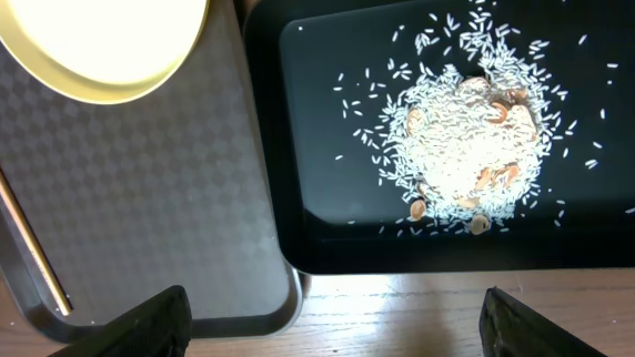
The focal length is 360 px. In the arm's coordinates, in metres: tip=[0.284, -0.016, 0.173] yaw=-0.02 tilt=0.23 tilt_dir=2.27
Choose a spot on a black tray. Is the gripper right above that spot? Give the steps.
Black tray: at (318, 30)
Going straight down, the gripper lands at: (370, 173)
Gap right in the picture: about -0.038 m
Gap up in the picture: about 0.101 m
Picture right, in the arm's axes = (cos(yaw), sin(yaw)) = (cos(-0.02), sin(-0.02)) = (1.000, -0.020)
Picture up, in the arm's axes = (-sin(yaw), cos(yaw)) = (0.020, 1.000)
Move = gap right * picture right + gap up * picture up = -0.038 * (1.000, -0.020) + 0.101 * (0.020, 1.000) = (-0.036, 0.102) m
New position = tip + move = (0.284, -0.016) + (-0.036, 0.102) = (0.248, 0.086) m
Length of the move = sqrt((-0.036)^2 + 0.102^2) = 0.108 m
Lined up (within 0.02 m)? 0.108 >= 0.02, so no
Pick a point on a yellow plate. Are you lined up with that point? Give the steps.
Yellow plate: at (101, 41)
Going straight down, the gripper lands at: (370, 173)
Gap right in the picture: about -0.212 m
Gap up in the picture: about 0.098 m
Picture right, in the arm's axes = (cos(yaw), sin(yaw)) = (cos(-0.02), sin(-0.02)) = (1.000, -0.020)
Picture up, in the arm's axes = (-sin(yaw), cos(yaw)) = (0.020, 1.000)
Move = gap right * picture right + gap up * picture up = -0.212 * (1.000, -0.020) + 0.098 * (0.020, 1.000) = (-0.210, 0.102) m
New position = tip + move = (0.284, -0.016) + (-0.210, 0.102) = (0.074, 0.086) m
Length of the move = sqrt((-0.210)^2 + 0.102^2) = 0.233 m
Lined up (within 0.02 m)? 0.233 >= 0.02, so no
